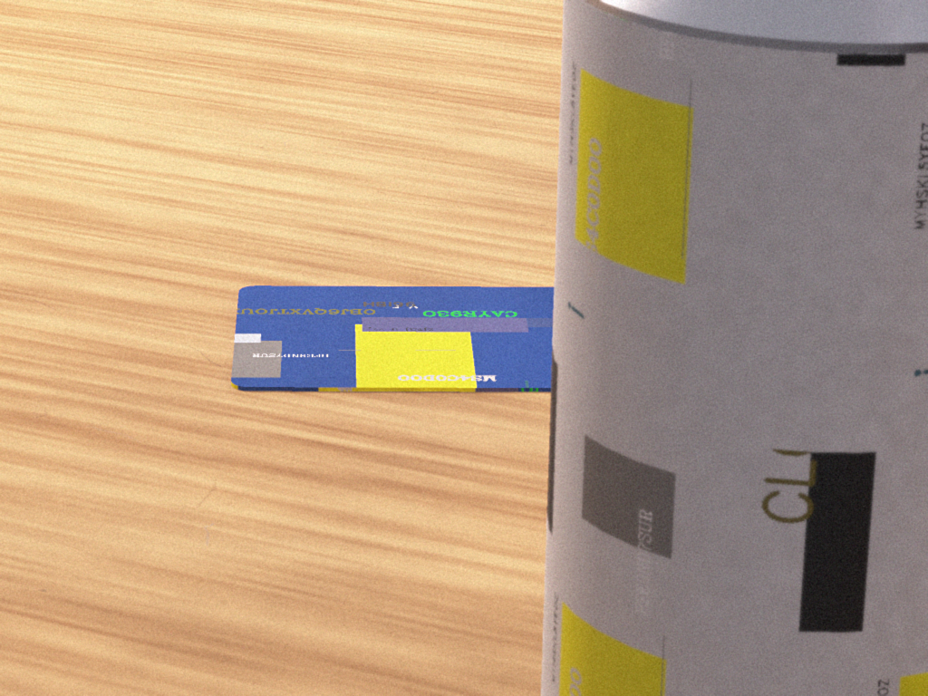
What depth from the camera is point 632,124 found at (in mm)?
289

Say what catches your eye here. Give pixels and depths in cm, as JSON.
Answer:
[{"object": "card", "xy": [393, 339], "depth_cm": 56.4}]

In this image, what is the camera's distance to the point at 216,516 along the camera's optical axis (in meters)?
0.489

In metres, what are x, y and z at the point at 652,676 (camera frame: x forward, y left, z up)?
(0.306, -0.019, -0.034)

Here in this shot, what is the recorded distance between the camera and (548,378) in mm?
546

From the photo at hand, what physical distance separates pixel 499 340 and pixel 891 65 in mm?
290

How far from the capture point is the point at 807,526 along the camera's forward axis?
29.4 cm

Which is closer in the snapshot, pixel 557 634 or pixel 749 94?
pixel 749 94

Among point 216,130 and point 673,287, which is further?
point 216,130

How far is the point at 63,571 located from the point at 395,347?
11.0cm

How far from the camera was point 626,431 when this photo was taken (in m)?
0.300

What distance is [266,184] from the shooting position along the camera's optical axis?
2.143ft

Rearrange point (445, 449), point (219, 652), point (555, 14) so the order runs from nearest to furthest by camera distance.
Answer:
point (219, 652) < point (445, 449) < point (555, 14)

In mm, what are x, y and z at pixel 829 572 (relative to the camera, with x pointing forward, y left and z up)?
(296, -36, -22)

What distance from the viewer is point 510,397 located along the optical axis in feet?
1.771

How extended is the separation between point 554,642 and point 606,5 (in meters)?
0.072

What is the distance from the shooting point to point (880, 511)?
29.4 cm

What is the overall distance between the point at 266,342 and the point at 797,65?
0.292 meters
